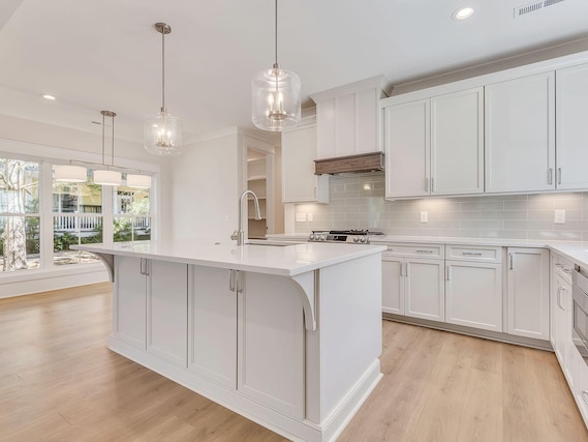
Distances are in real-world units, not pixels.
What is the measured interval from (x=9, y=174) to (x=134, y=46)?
11.2ft

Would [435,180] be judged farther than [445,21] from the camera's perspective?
Yes

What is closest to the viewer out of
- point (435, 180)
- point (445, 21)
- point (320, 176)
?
point (445, 21)

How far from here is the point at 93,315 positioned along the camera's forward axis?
3.57m

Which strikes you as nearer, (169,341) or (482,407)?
(482,407)

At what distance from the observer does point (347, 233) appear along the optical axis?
3539mm

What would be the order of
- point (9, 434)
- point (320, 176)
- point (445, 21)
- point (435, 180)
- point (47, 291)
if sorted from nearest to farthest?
point (9, 434), point (445, 21), point (435, 180), point (320, 176), point (47, 291)

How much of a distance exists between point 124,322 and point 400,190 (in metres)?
2.97

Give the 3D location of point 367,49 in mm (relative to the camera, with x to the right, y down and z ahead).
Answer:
(685, -1596, 2778)

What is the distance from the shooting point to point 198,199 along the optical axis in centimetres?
567

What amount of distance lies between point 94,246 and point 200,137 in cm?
371

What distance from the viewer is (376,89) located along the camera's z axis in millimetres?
3372

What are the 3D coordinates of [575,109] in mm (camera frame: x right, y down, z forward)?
(2367, -939, 2483)

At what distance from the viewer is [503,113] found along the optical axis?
2767 mm

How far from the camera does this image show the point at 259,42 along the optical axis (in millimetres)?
2701

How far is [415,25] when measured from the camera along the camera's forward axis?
244 centimetres

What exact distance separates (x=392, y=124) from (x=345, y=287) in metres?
2.33

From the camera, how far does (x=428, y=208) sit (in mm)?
3451

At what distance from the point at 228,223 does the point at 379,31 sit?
12.0 feet

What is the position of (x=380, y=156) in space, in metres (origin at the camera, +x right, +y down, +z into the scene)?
(0.99, -0.73, 3.39)

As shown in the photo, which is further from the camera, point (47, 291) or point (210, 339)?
point (47, 291)

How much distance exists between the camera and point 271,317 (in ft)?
5.31

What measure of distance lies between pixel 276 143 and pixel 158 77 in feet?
9.02
